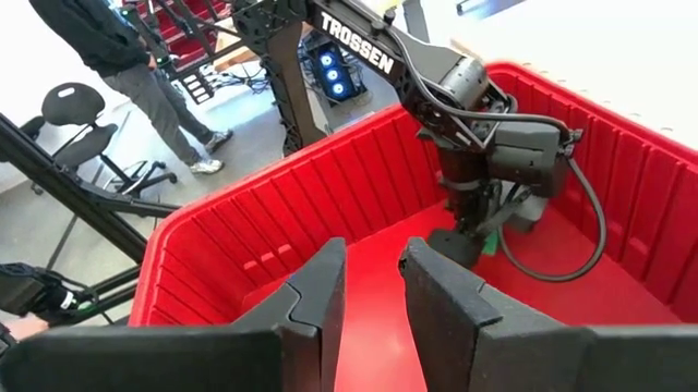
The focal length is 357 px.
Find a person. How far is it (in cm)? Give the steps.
Location: (132, 50)
Edge pixels: (117, 92), (152, 58)
Size in the image = sqrt((152 - 117)**2 + (92 - 58)**2) = 49 px
True size ~ 31.1 cm
Distance from the camera = focal length * true size / size in the image = 357 * 31.1 / 49 = 226.6 cm
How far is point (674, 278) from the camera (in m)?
0.35
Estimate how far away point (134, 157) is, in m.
3.29
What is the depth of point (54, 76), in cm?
337.6
